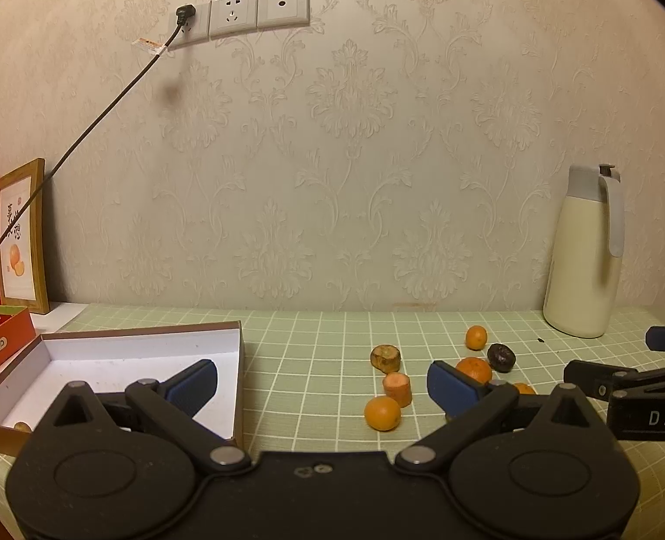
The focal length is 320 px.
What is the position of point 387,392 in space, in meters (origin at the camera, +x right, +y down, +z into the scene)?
(0.057, 0.126, 0.314)

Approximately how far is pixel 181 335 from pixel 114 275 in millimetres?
330

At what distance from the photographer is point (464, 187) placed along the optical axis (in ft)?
1.64

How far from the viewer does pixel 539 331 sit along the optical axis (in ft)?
1.46

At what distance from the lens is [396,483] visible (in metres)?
0.05

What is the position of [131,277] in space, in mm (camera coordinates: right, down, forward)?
(-411, 11, 574)

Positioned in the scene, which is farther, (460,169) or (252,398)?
(460,169)

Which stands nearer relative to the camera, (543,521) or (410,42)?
(543,521)

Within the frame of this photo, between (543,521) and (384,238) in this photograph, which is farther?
(384,238)

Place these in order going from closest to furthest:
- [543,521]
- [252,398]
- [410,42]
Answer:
[543,521], [252,398], [410,42]

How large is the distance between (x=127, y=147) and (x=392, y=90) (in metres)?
0.49

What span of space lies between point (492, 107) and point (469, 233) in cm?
22.8

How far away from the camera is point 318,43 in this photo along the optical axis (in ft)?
1.46

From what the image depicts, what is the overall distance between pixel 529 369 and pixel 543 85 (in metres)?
0.49

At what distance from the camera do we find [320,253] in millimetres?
544

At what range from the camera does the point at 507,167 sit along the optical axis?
0.48 m

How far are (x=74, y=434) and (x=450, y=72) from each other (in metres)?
0.60

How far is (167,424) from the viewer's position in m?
0.07

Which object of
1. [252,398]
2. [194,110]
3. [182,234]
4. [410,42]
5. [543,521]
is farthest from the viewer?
[182,234]

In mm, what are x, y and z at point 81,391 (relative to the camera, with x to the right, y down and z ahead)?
(-77, 36, 72)

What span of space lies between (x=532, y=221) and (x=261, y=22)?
59.1cm

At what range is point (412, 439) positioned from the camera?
264 millimetres

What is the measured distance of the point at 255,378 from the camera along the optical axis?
1.195ft
